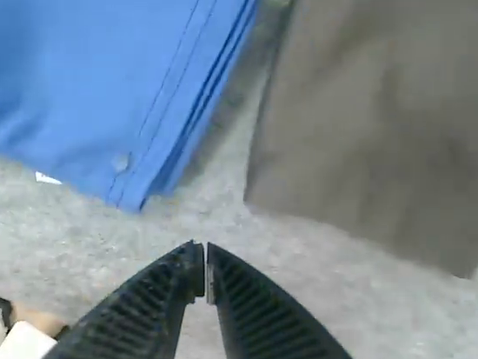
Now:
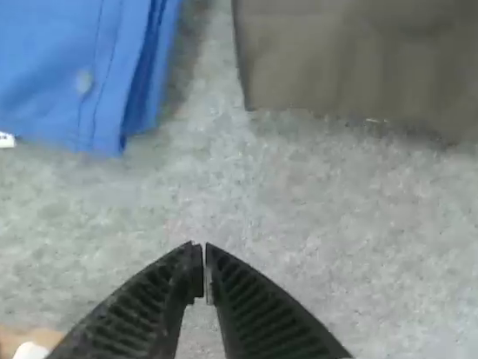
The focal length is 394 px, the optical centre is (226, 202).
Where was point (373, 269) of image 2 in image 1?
hidden
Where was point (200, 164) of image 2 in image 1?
[198, 224]
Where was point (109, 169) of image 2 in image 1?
[127, 210]
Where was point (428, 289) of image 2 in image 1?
out of view
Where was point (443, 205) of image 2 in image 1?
[393, 300]
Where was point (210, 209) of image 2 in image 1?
hidden
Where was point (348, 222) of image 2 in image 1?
[309, 293]
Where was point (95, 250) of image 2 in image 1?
[102, 266]
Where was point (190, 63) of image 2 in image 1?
[211, 148]
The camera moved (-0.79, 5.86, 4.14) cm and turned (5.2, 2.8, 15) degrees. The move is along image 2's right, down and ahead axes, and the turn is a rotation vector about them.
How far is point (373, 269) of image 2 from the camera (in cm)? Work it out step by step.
In image 1: hidden, so can't triangulate
Estimated depth ≈ 22.9 cm
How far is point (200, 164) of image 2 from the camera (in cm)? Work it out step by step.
In image 1: (198, 224)
Lens distortion: small
With the camera's turn undone = (198, 224) rotated by (-5.2, -2.8, -15) degrees = (190, 269)
Parallax in y = 269 - 164 = 105 px
Pixels from centre = 269 - 202 = 67 px
Depth = (focal length × move down - pixels from centre × move ahead) / parallax = (394 × 5.86 - 67 × 4.14) / 105 = (2308.84 - 277.38) / 105 = 2031.46 / 105 = 19.3 cm
